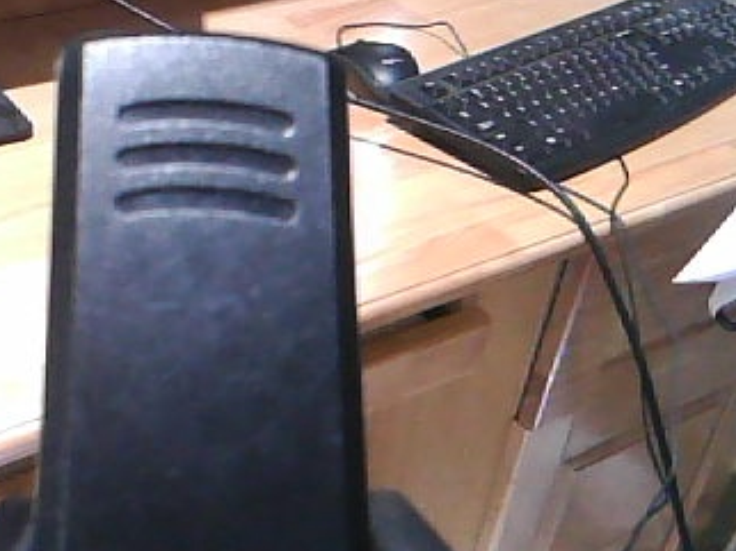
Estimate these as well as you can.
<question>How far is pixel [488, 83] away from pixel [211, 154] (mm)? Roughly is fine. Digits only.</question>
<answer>885</answer>
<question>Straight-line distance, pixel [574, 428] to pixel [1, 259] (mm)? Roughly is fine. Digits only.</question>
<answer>582</answer>
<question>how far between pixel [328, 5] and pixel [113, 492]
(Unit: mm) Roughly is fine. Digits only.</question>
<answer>1121</answer>
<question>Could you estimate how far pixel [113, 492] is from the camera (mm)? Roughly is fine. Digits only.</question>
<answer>101</answer>
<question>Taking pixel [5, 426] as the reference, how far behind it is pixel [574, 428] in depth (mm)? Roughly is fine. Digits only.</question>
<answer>484</answer>
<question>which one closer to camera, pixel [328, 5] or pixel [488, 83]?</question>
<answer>pixel [488, 83]</answer>
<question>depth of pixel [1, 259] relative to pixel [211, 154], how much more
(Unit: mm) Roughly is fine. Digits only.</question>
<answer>611</answer>
